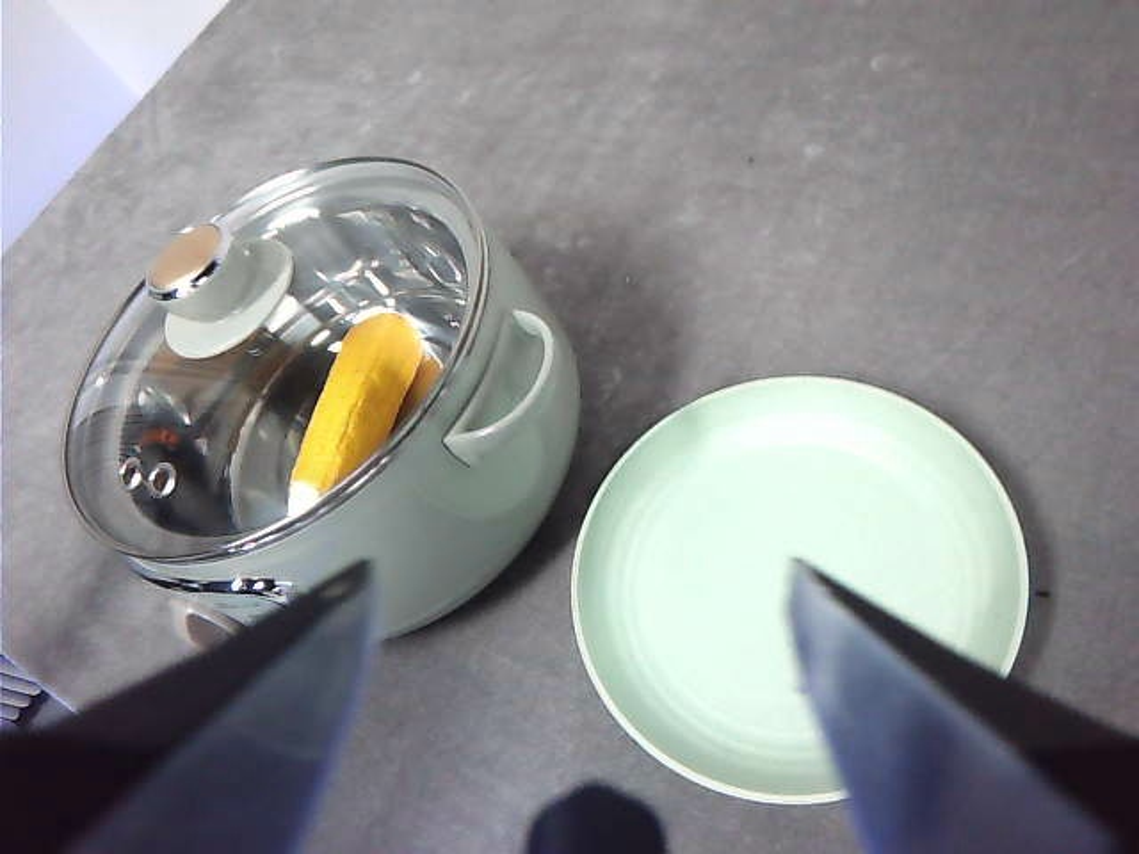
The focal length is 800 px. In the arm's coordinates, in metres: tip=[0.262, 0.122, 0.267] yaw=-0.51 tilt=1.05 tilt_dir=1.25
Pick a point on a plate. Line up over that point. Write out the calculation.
Plate: pixel (757, 552)
Going straight down, the gripper lands at: (774, 850)
Offset right in the image ≈ 0.011 m, ignoring height (the point only appears left of the landing spot because of the viewpoint)
Offset up in the image ≈ 0.129 m
Image right, in the arm's axes = (cos(yaw), sin(yaw)) = (cos(-0.51), sin(-0.51)) = (0.873, -0.488)
Image up, in the arm's axes = (-sin(yaw), cos(yaw)) = (0.488, 0.873)
Move = offset right · image right + offset up · image up = 0.011 · (0.873, -0.488) + 0.129 · (0.488, 0.873) = (0.073, 0.107) m
Goal = tip + move = (0.262, 0.122) + (0.073, 0.107) = (0.335, 0.229) m
Length of the move = √(0.073² + 0.107²) = 0.130 m
Lined up before moving (within 0.02 m)? 0.130 ≥ 0.02, so no
